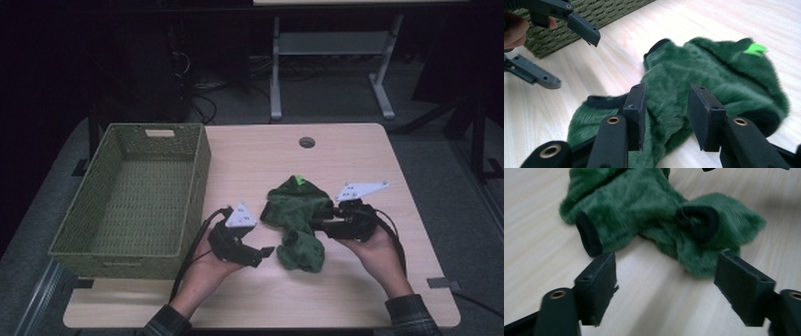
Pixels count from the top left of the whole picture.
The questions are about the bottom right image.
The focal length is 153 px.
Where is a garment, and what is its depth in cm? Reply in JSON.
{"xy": [644, 206], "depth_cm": 16.7}
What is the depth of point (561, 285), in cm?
15.9
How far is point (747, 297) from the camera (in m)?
0.071
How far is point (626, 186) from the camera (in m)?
0.180
